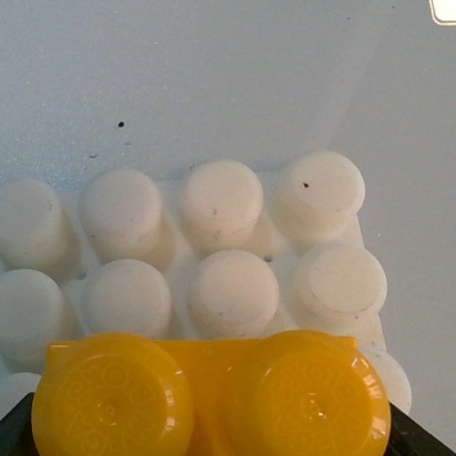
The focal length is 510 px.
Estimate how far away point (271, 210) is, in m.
0.162
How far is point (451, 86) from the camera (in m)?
0.197
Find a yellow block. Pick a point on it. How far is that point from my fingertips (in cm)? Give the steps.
Where the fingertips would meet: at (198, 411), depth ≈ 10.2 cm
Yellow block: at (279, 418), depth ≈ 7.8 cm
Ahead = object depth - fingertip depth = 7.8 - 10.2 = -2.4 cm
Right of the fingertips ≈ 1.0 cm
Down from the fingertips ≈ -0.4 cm
Total distance = sqrt(ahead^2 + right^2 + down^2) = sqrt((-2.4)^2 + 1.0^2 + (-0.4)^2) = 2.6 cm
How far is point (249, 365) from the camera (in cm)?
8.2
